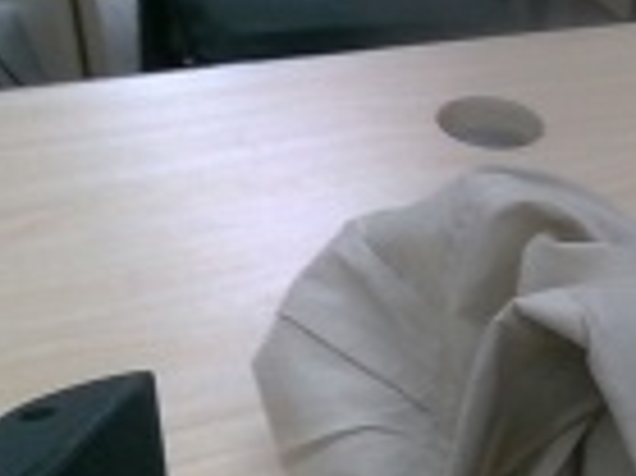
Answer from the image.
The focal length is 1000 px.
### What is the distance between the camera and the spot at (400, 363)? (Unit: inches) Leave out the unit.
9.8

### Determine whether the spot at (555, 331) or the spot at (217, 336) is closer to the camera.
spot at (555, 331)

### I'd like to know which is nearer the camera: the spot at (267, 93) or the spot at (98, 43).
spot at (267, 93)

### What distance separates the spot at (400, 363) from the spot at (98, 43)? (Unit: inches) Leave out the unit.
57.0

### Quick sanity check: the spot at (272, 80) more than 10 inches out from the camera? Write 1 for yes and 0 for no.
1

